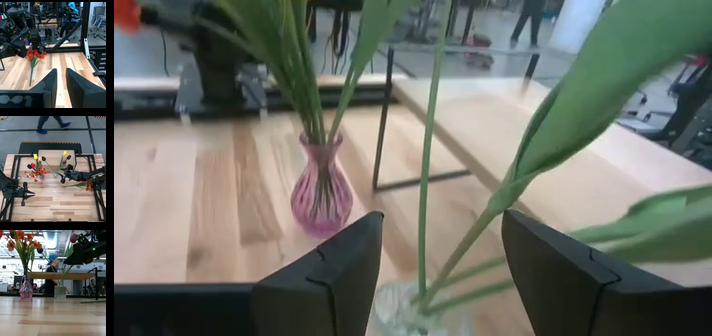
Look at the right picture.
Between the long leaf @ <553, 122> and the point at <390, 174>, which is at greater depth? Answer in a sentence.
In this photo, of the long leaf @ <553, 122> and the point at <390, 174>, the more distant one is the point at <390, 174>.
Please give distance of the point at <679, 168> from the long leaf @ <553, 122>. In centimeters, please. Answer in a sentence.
The direct distance between the point at <679, 168> and the long leaf @ <553, 122> works out to 21.1 cm.
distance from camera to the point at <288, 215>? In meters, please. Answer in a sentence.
The z-distance from the camera to the point at <288, 215> is 0.336 m.
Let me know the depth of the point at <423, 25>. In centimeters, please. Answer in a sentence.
The camera sees the point at <423, 25> at a depth of 447.6 cm.
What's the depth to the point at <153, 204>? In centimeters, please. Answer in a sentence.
The point at <153, 204> sits 31.9 cm from the camera.
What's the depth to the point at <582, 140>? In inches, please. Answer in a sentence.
In this image, the depth of the point at <582, 140> is roughly 4.5 in.
